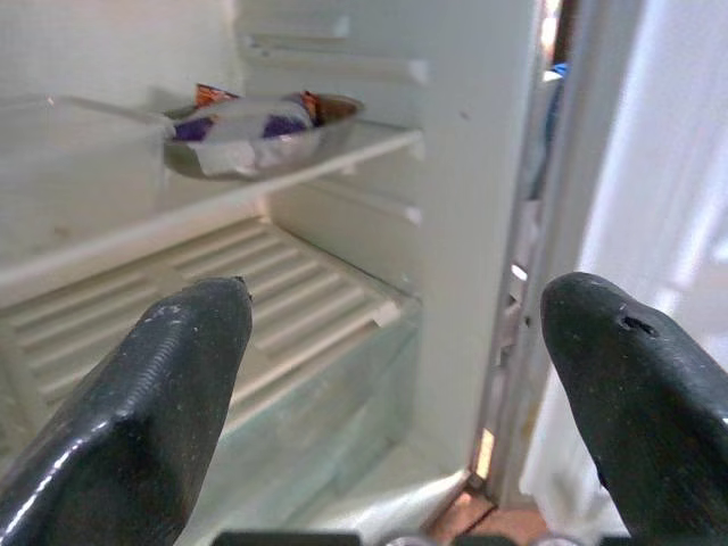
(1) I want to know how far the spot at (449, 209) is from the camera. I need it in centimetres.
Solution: 40.9 centimetres.
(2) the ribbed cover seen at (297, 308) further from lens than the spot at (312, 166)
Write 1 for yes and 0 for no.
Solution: 1
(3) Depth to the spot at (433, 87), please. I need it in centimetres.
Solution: 36.6 centimetres.
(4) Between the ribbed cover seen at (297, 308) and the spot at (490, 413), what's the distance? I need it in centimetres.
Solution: 24.0 centimetres.
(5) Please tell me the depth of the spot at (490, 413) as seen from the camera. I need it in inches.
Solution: 19.9 inches.
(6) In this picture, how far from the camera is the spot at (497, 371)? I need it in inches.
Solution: 18.3 inches.
